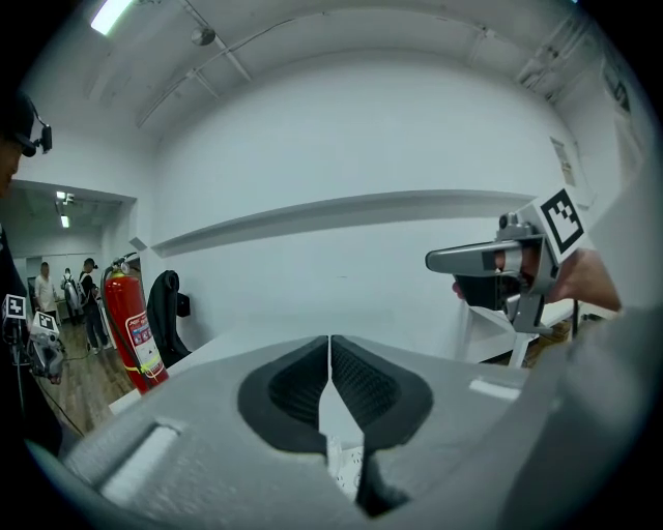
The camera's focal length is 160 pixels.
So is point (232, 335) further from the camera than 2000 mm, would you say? no
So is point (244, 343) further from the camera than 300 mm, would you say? yes
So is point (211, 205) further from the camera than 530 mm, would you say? yes
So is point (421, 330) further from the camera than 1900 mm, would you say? no
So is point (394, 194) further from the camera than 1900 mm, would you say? no
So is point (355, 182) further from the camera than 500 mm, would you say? yes
